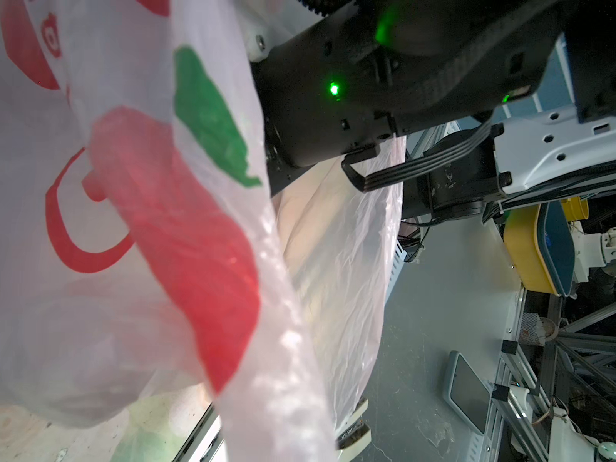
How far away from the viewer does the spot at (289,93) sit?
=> approx. 113 mm
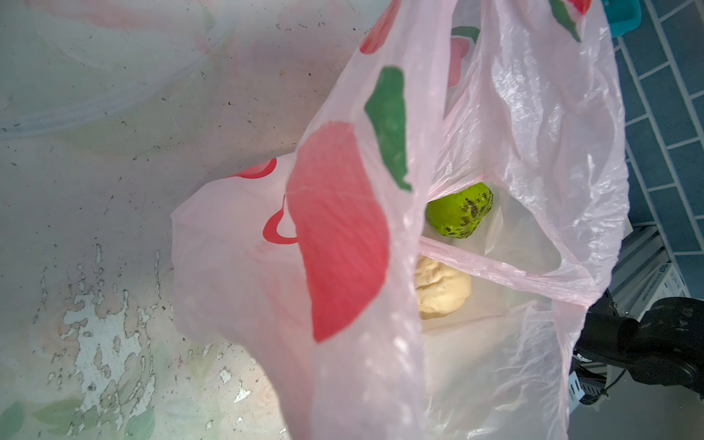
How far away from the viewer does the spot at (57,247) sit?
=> approx. 216 mm
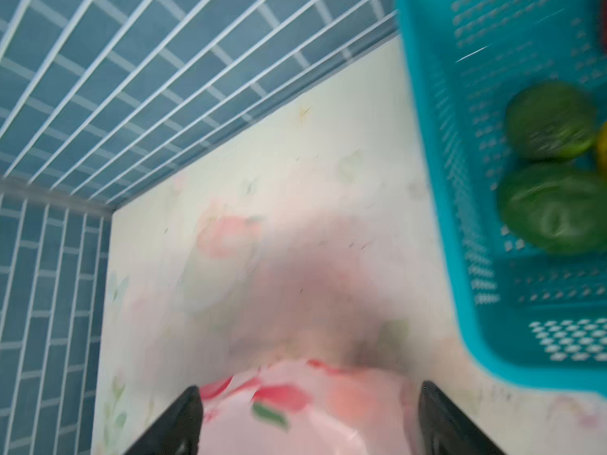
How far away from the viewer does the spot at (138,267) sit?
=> approx. 655 mm
